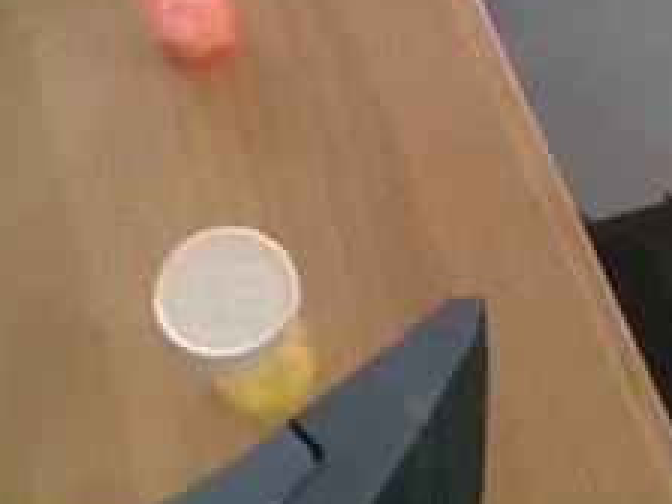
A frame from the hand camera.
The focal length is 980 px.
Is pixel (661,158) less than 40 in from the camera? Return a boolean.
False

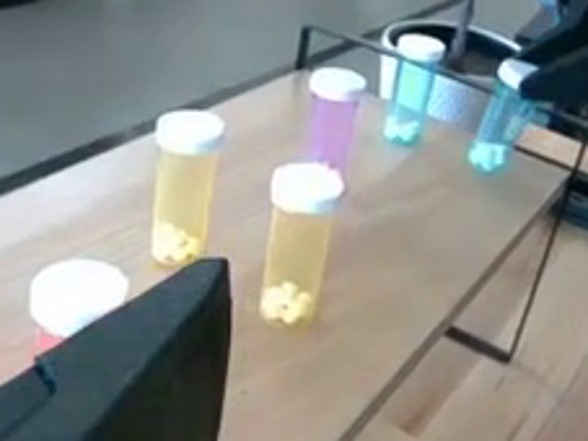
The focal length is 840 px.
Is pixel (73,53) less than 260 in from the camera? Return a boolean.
True

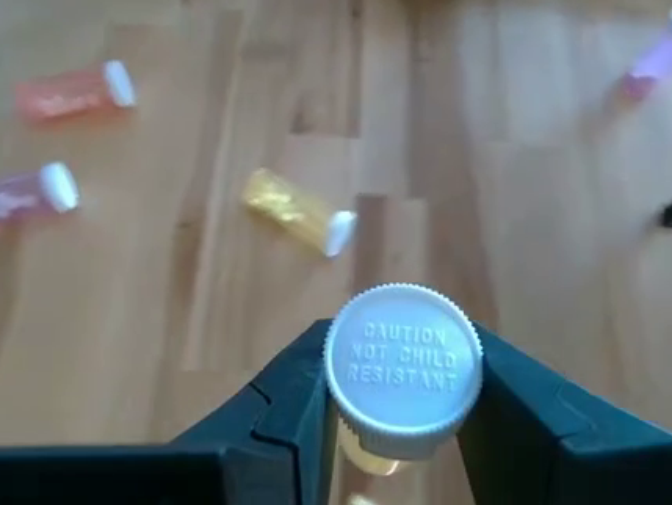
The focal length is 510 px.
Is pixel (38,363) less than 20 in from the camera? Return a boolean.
True

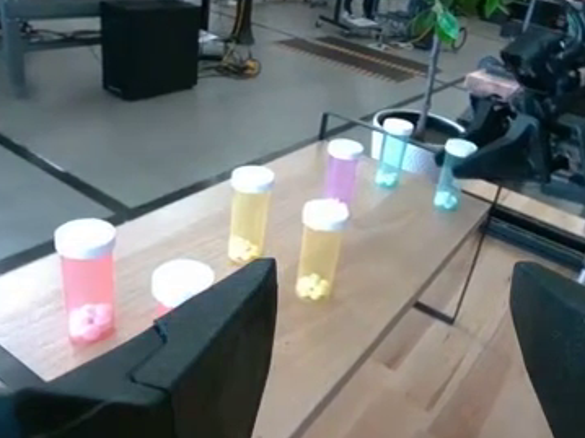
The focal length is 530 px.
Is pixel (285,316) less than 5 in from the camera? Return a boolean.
False

